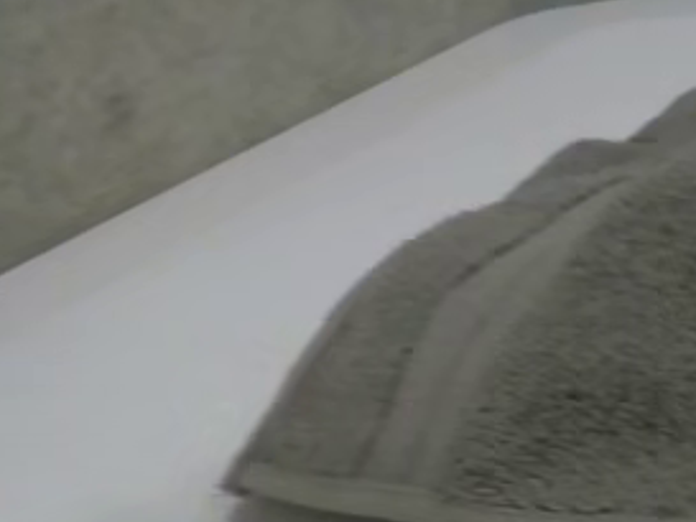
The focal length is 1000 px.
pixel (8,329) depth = 22.1 in
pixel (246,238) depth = 23.0 in
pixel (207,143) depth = 31.6 in
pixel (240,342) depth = 16.9 in
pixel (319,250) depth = 20.2 in
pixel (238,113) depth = 32.2 in
